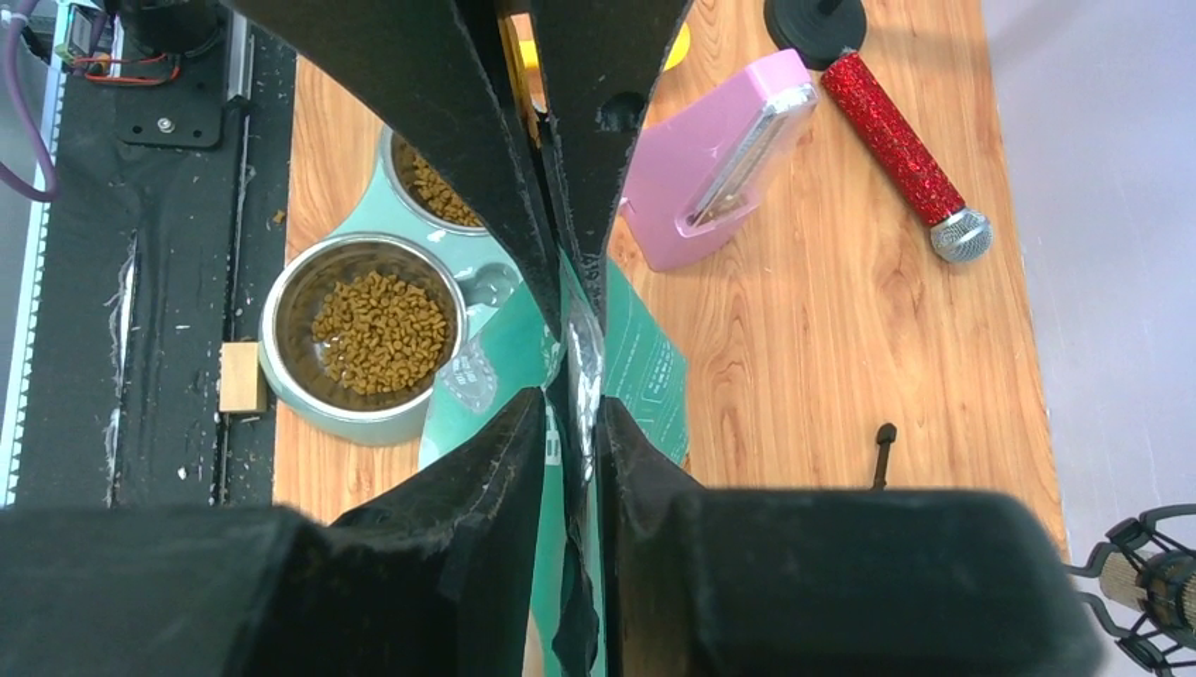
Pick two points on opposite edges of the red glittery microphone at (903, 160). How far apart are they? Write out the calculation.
Actual size ≈ 23.0 cm
Endpoints: (830, 67), (978, 257)
Apparent size = √((978 - 830)² + (257 - 67)²) = 241 px
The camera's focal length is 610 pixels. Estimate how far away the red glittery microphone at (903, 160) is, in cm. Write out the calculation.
Depth = focal length × actual size / apparent size = 610 × 23.0 / 241 = 58.2 cm
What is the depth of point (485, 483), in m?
0.093
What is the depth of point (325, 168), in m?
0.483
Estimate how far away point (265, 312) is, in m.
0.408
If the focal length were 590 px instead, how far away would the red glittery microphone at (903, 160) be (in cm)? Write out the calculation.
Depth = focal length × actual size / apparent size = 590 × 23.0 / 241 = 56.3 cm
